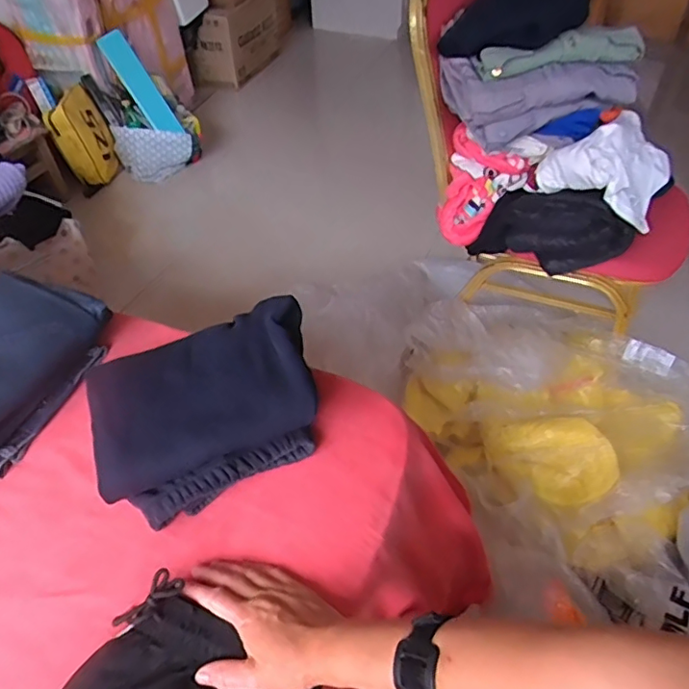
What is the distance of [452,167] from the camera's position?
1.112 metres

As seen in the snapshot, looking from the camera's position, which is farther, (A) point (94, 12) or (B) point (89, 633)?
(A) point (94, 12)

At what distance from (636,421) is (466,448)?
1.226 feet

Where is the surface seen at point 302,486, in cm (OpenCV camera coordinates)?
(-4.6, 15.6, 59.8)

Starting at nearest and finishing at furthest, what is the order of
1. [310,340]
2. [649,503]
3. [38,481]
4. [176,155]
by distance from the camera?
[38,481], [649,503], [310,340], [176,155]

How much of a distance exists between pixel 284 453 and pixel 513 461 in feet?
2.281

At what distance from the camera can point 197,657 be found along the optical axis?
475 millimetres

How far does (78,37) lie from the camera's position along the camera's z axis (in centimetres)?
207.5

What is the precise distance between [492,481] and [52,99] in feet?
7.302

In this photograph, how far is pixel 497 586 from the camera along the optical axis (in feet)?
3.180

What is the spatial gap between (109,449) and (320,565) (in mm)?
250

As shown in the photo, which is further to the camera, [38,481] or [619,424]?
[619,424]

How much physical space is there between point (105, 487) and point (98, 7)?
2183mm

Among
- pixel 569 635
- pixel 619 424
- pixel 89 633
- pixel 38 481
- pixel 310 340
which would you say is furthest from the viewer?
pixel 310 340

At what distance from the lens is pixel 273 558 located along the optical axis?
551 mm

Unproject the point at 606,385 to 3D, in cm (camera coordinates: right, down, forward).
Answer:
(59.7, 9.3, 123.8)

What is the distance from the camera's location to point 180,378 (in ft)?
2.030

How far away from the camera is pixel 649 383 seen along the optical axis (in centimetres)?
114.3

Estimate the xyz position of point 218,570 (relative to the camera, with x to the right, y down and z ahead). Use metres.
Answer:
(-0.123, 0.220, 0.530)

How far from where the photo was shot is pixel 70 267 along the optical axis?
1617 millimetres

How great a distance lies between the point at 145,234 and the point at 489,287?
166.7cm

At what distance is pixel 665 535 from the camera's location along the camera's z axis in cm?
103.6

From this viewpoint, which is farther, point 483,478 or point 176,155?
point 176,155
